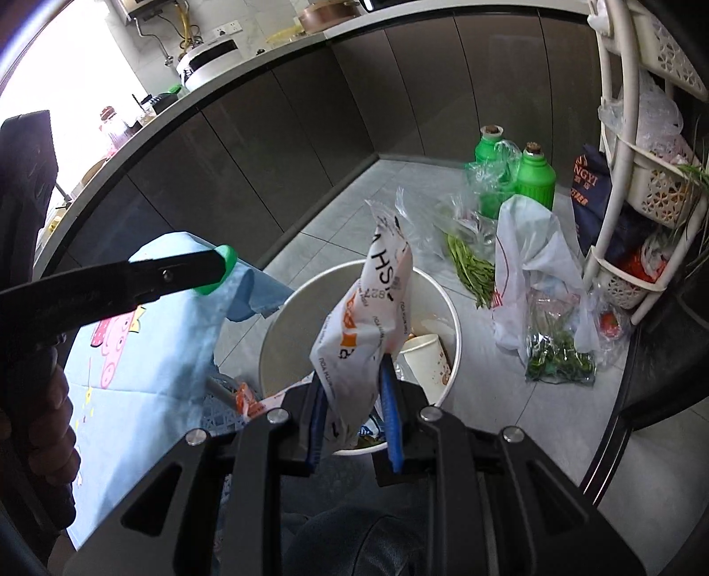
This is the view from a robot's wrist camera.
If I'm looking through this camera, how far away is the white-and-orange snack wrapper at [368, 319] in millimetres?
Around 108 mm.
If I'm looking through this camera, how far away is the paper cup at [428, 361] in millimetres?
Around 308 mm.
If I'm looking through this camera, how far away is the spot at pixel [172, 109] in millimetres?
Around 593 mm.
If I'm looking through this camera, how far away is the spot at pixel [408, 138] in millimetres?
Around 1135 mm.
